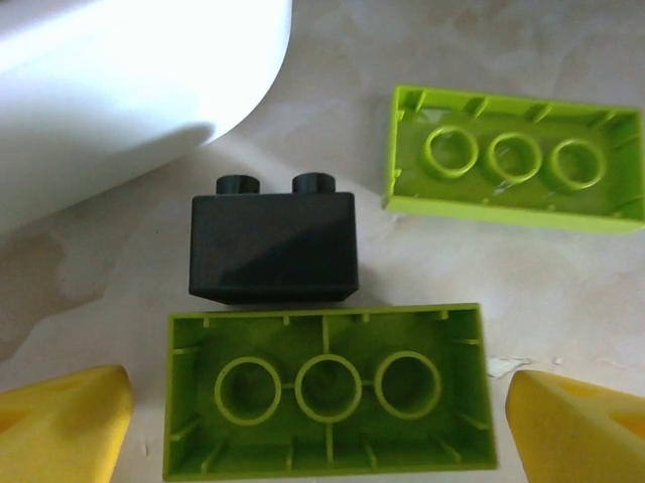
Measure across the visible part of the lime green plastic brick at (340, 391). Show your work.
Actual size ≈ 6.3 cm
Edge pixels: (168, 397), (487, 387)
Apparent size = √((487 − 168)² + (397 − 387)²) = 319 px
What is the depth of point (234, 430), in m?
0.09
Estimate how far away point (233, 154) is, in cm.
11.1
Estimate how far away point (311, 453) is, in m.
0.08
